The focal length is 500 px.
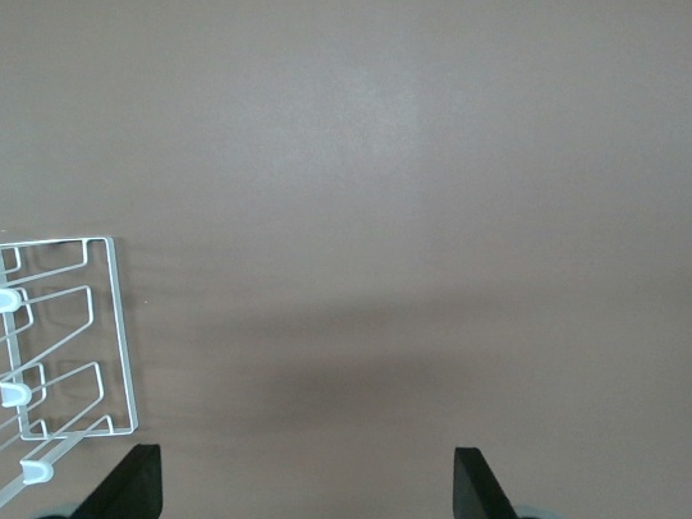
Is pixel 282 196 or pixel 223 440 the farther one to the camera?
pixel 223 440

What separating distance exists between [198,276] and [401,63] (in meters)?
0.313

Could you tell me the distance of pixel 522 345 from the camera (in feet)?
1.798

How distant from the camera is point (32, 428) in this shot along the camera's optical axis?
0.569 meters

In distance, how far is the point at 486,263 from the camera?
1.764 ft

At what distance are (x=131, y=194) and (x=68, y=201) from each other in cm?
7.1

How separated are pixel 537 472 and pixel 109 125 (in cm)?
61.5

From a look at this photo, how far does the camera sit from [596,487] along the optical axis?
56.7cm

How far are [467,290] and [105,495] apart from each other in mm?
465

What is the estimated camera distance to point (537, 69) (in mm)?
512

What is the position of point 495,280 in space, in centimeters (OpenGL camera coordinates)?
(16.3, -2.3, -54.0)

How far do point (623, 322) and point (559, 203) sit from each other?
15.1cm

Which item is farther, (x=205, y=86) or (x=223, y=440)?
(x=223, y=440)

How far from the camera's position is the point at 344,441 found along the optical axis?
566 mm

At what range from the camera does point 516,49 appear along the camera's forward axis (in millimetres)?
510

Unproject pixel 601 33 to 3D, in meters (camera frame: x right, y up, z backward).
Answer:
(0.260, 0.230, -0.506)

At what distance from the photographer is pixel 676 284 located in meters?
0.536

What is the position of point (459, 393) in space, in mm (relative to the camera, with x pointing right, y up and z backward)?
(128, -151, -556)

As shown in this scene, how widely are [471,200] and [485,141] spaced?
0.205 ft

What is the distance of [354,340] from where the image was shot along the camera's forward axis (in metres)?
0.551
